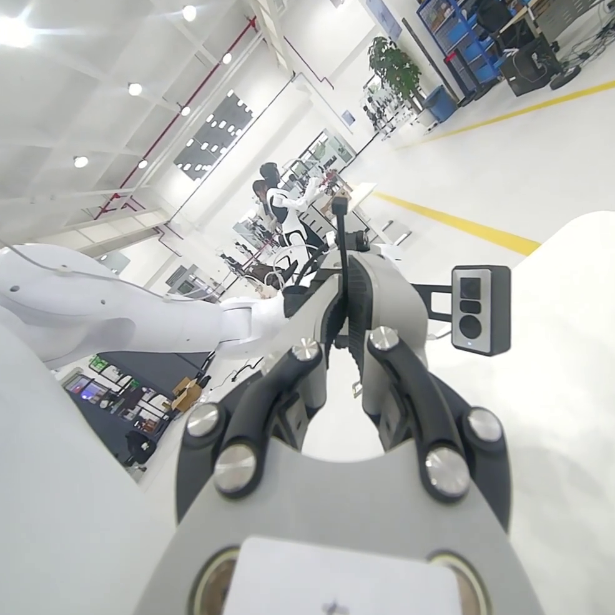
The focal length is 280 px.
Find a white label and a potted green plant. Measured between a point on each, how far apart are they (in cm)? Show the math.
White label: pixel (282, 580), depth ≈ 4.5 cm
Potted green plant: pixel (396, 70), depth ≈ 470.3 cm
Offset across the image ≈ 358.6 cm
Depth offset = 470.3 − 4.5 = 465.8 cm
Total distance = √(offset across the image² + depth offset²) = √(358.6² + 465.8²) = 587.8 cm
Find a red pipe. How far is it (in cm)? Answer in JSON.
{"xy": [115, 193], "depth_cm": 593.2}
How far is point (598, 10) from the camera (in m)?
3.067
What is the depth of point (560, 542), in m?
0.300
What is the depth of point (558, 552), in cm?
29.6
